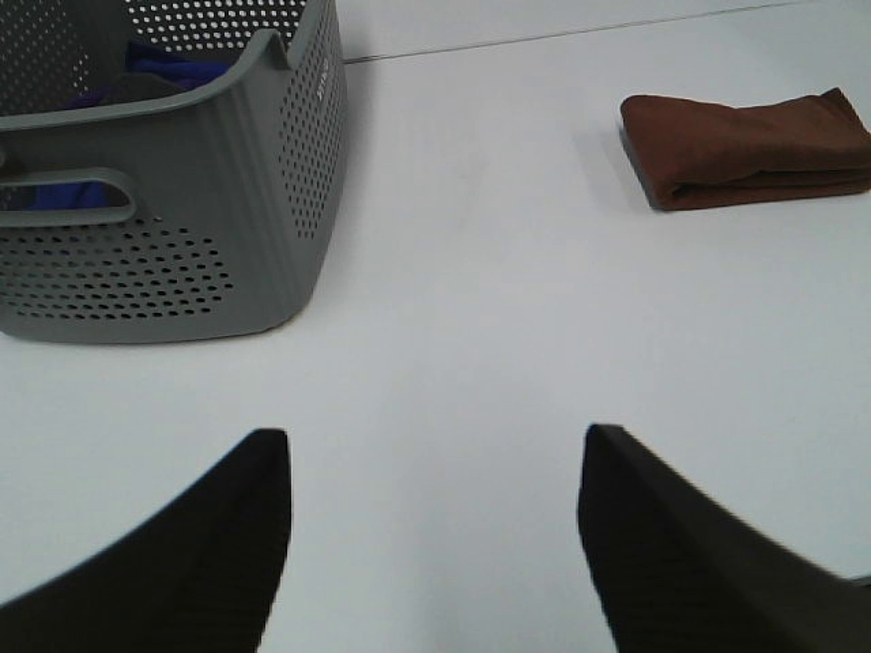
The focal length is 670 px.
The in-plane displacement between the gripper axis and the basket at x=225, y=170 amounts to 0.11 metres left and 0.01 metres up.
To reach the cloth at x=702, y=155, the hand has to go right.
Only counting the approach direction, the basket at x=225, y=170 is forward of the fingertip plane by 0.26 metres.
